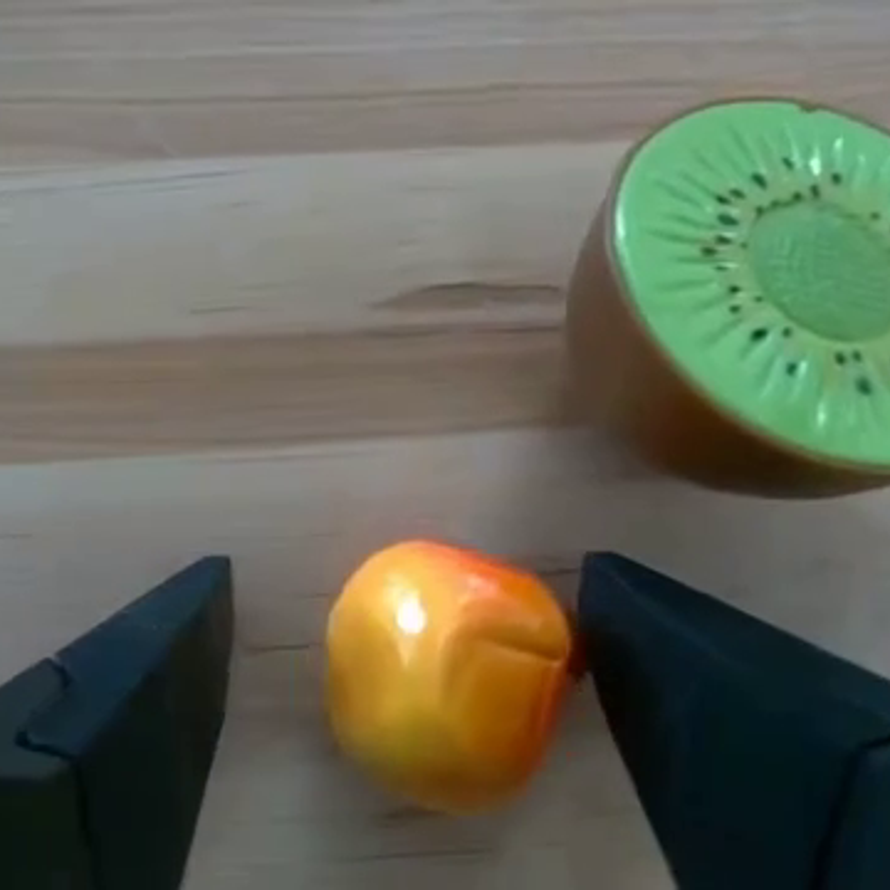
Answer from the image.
Quick check: width of the orange fruit located at <446, 673>?
[A] 2.8 cm
[B] 1.5 cm
[C] 10.4 cm
[D] 5.4 cm
=> [A]
